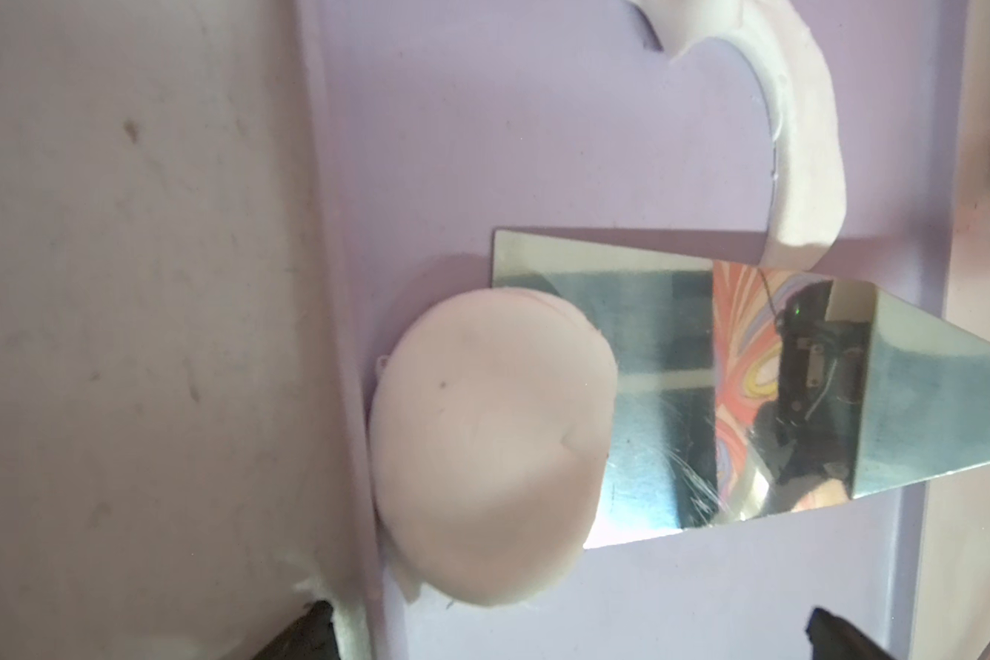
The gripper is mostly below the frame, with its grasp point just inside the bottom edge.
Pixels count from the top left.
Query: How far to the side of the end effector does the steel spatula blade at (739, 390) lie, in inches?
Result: right: 2.0
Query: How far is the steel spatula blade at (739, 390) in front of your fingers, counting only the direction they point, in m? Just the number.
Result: 0.061
